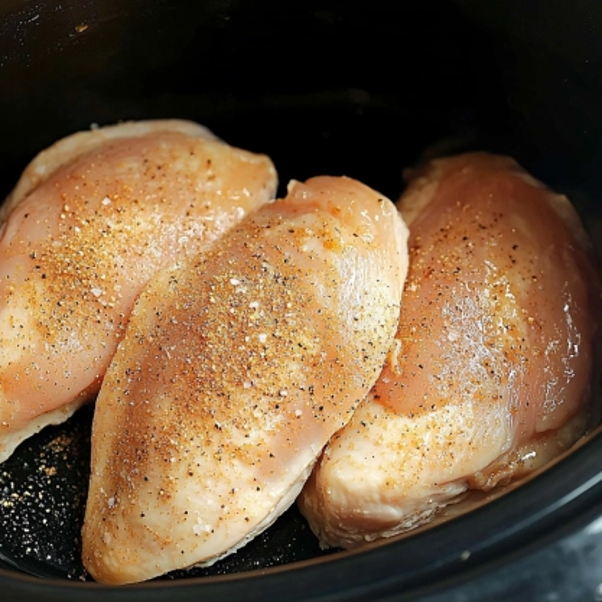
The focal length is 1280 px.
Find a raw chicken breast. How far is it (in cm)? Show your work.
Position in the image: (241, 377)
Edges: (97, 579), (371, 192)
Size in pixels = sqrt((371 - 97)^2 + (579 - 192)^2) = 474 px
True size: about 16.5 cm
Depth = focal length * true size / size in pixels = 1280 * 16.5 / 474 = 44.6 cm
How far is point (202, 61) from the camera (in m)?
0.525
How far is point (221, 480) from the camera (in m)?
0.433
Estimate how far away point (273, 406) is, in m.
0.440
